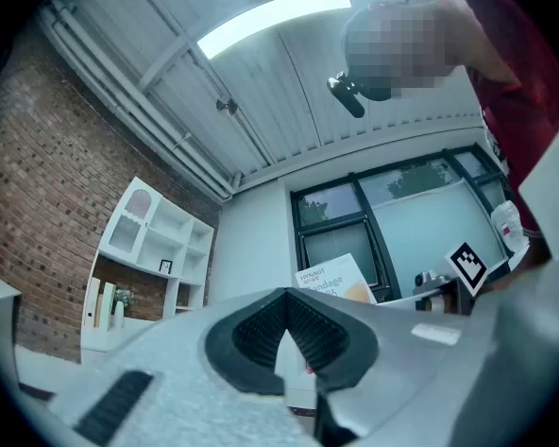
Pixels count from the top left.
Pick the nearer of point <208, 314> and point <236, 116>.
Point <208, 314>.
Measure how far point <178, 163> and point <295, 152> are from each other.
1.56 meters.
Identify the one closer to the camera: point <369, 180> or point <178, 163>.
Point <178, 163>.
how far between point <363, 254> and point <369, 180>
1.04 meters.
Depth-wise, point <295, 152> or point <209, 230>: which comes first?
Point <209, 230>.
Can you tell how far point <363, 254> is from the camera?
1.47 meters.
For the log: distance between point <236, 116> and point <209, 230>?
1.42 meters.
